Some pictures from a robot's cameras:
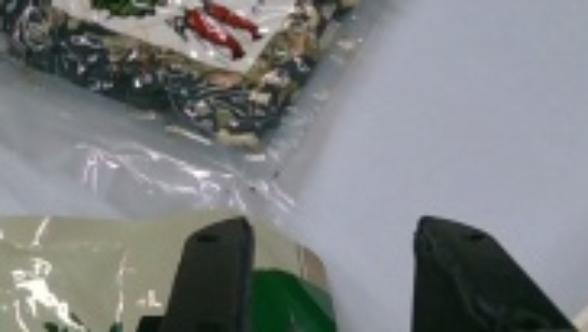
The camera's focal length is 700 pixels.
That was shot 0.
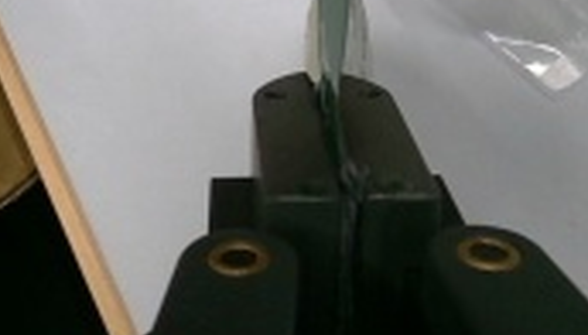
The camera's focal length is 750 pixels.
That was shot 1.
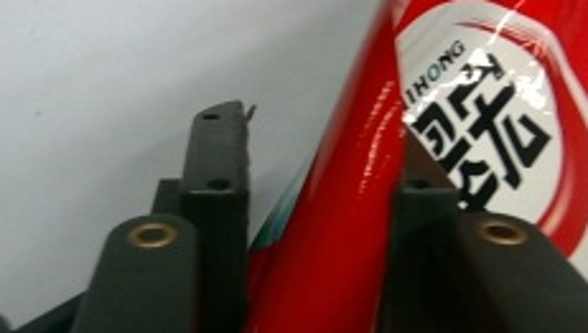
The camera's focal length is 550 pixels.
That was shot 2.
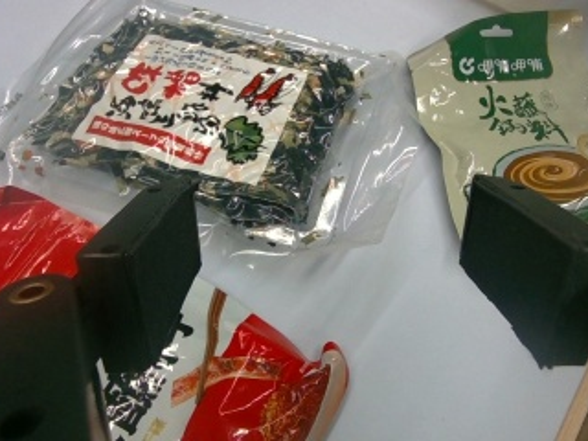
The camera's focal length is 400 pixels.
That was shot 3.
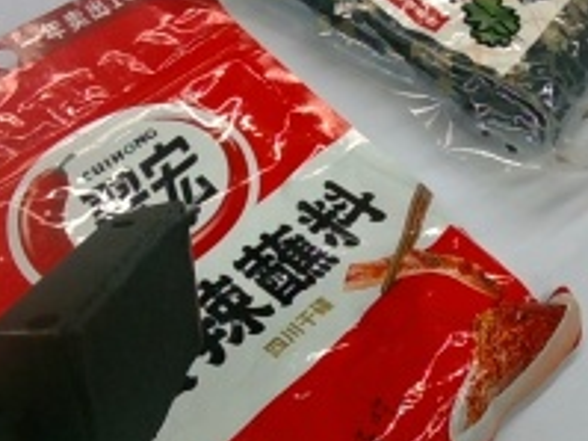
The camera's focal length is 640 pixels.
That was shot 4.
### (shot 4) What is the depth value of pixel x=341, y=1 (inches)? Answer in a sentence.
By my estimate, pixel x=341, y=1 is 10.6 in from the camera.

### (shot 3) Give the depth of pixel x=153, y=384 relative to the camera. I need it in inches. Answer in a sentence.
In camera coordinates, pixel x=153, y=384 has a depth of 7.2 in.

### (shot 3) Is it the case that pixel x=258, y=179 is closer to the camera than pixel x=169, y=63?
yes

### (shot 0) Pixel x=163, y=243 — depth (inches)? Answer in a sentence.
The z-distance from the camera to pixel x=163, y=243 is 10.1 in.

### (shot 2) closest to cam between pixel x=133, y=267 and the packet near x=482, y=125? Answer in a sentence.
Depth-wise, of pixel x=133, y=267 and the packet near x=482, y=125, the nearer is pixel x=133, y=267.

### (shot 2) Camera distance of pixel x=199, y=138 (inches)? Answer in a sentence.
Measured from the camera, pixel x=199, y=138 is 3.6 in away.

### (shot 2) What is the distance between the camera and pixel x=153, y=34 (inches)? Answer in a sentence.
The photo places pixel x=153, y=34 at a depth of 4.8 in.

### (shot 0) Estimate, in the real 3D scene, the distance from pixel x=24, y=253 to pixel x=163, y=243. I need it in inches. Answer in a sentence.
The real-world distance between pixel x=24, y=253 and pixel x=163, y=243 is approximately 1.9 in.

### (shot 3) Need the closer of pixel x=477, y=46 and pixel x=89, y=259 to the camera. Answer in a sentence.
Between pixel x=477, y=46 and pixel x=89, y=259, the one that comes first in depth is pixel x=89, y=259.

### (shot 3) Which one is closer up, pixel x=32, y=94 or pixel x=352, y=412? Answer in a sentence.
For pixel x=32, y=94 versus pixel x=352, y=412, closer to the camera is pixel x=352, y=412.

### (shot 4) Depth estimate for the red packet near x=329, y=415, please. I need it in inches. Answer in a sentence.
The photo places the red packet near x=329, y=415 at a depth of 6.7 in.

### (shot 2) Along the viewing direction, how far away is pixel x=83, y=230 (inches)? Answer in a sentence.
Pixel x=83, y=230 appears at a camera distance of 3.9 in.

